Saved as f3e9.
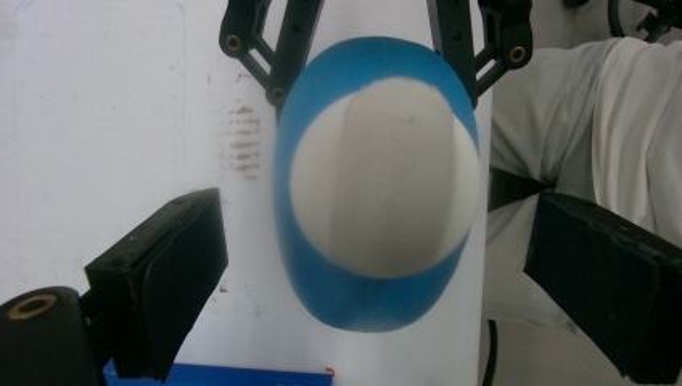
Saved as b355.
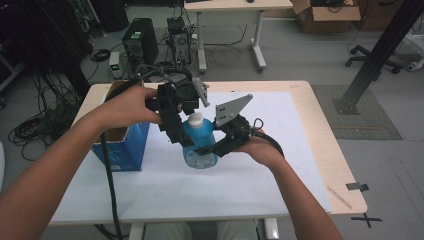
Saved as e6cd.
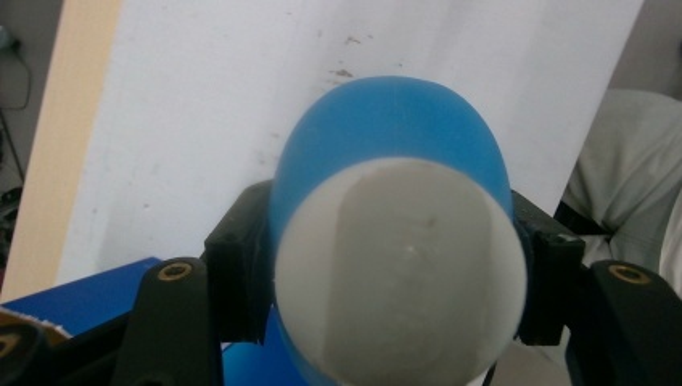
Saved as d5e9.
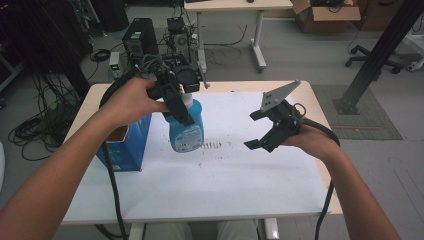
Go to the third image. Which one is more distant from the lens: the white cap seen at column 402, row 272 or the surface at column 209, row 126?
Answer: the surface at column 209, row 126
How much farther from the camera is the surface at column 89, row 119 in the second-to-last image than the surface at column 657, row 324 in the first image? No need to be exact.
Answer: 361 mm
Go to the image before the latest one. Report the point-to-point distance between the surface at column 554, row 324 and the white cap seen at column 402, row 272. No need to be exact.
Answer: 43 mm
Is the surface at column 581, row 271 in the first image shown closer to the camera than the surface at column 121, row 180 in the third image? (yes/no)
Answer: yes
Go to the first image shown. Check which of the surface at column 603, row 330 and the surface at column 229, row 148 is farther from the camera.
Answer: the surface at column 229, row 148
